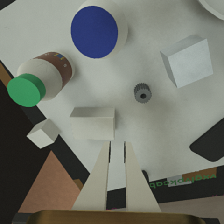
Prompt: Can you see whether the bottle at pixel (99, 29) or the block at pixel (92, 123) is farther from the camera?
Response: The block

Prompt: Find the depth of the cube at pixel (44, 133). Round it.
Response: 25 cm

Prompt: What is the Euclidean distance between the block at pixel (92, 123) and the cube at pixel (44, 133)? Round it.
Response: 9 cm

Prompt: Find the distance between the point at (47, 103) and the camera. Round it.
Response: 26 cm

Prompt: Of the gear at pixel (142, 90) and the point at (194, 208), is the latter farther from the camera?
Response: Yep

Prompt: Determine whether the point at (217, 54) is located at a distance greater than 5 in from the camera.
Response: Yep

